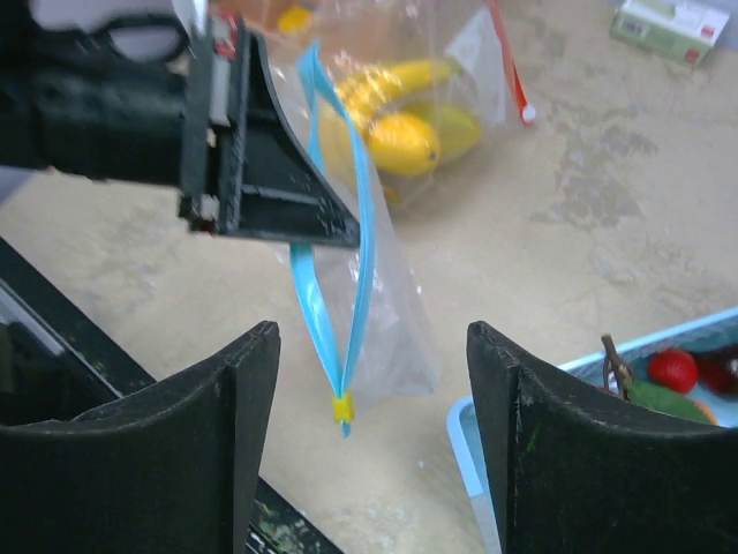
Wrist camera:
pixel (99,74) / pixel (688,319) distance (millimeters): 494
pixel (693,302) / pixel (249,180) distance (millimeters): 428
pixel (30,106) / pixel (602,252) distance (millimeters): 465
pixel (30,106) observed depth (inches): 7.2
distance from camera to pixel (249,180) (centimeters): 22.9
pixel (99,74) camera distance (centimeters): 19.2
